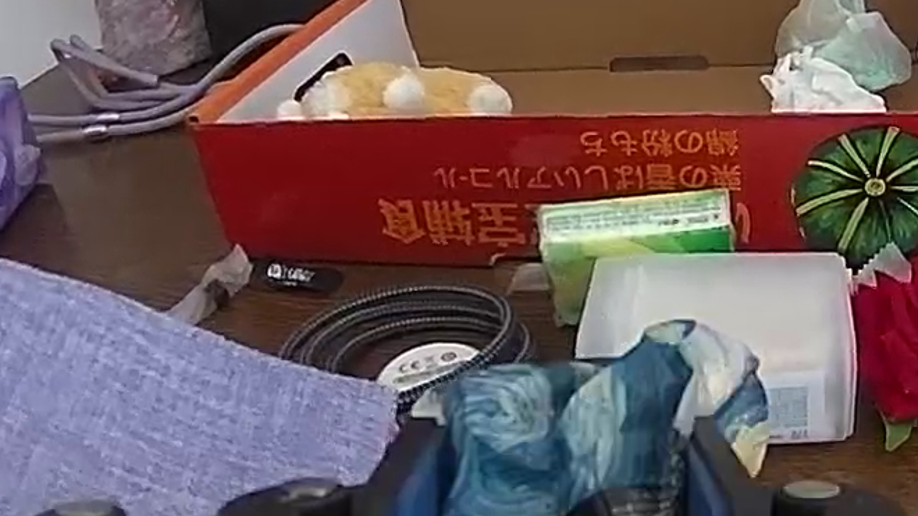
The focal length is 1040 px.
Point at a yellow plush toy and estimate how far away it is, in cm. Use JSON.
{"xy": [406, 84], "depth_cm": 43.0}
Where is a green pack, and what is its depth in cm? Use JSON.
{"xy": [643, 232], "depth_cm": 35.2}
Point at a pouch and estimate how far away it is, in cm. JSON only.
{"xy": [0, 394], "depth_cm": 17.8}
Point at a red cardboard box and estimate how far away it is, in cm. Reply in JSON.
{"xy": [422, 195], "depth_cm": 42.3}
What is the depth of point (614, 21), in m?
0.602
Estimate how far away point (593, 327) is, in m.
0.315
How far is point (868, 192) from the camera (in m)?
0.371
